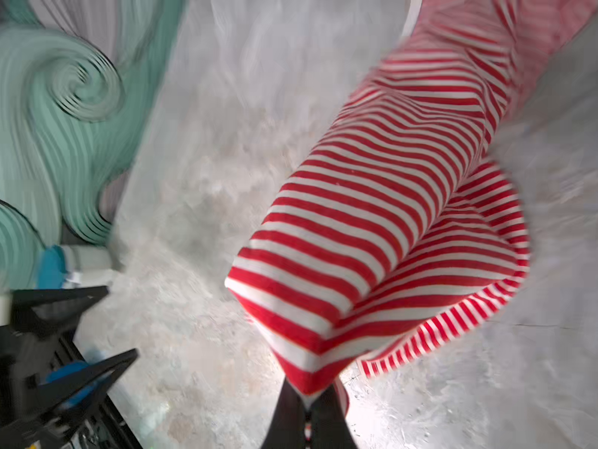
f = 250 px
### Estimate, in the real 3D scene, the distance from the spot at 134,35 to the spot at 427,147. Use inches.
22.2 inches.

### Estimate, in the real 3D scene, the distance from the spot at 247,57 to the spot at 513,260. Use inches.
15.9 inches.

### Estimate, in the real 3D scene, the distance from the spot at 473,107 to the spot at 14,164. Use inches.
24.1 inches.

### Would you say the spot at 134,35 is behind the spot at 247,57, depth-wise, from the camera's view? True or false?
True.

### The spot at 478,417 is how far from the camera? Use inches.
8.7 inches.

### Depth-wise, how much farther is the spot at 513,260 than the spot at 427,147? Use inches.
2.8 inches.

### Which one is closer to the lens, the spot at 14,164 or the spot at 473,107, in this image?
The spot at 473,107.

